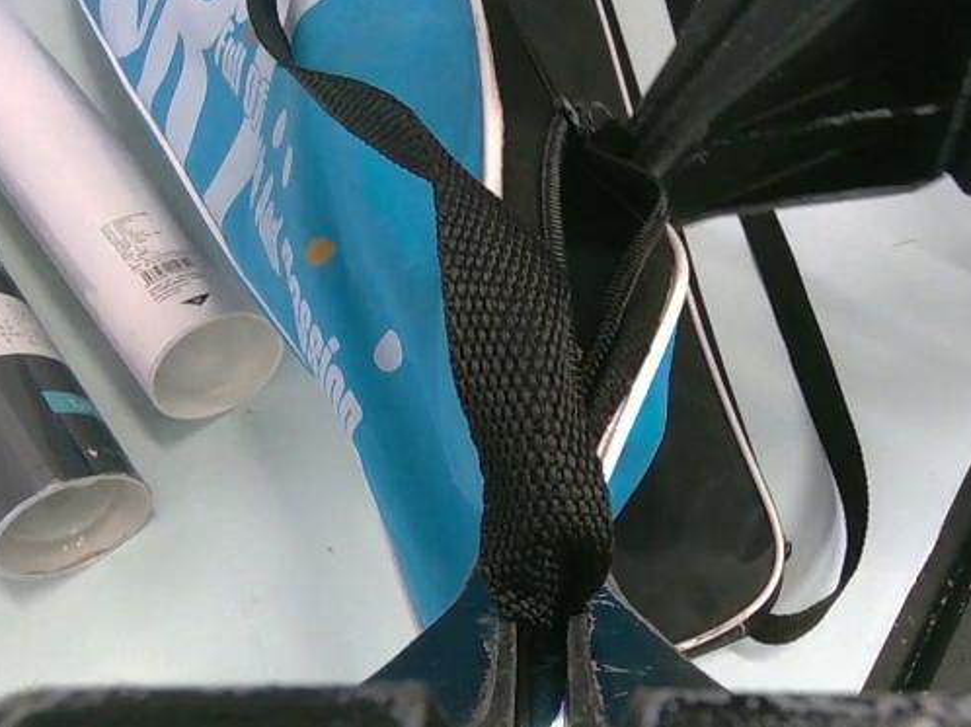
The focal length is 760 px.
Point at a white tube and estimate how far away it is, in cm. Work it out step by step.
Pixel: (195, 347)
Edges: (36, 236), (132, 159)
Size in pixels = sqrt((132 - 36)^2 + (236 - 159)^2) = 123 px
Physical size ≈ 5.9 cm
Depth = focal length * physical size / size in pixels = 760 * 5.9 / 123 = 36.5 cm
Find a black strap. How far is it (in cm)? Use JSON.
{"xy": [546, 536], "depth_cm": 9.9}
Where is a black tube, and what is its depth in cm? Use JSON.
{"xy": [49, 490], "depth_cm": 30.3}
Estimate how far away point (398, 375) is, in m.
0.16
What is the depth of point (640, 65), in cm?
46.1
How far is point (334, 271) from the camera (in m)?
0.18
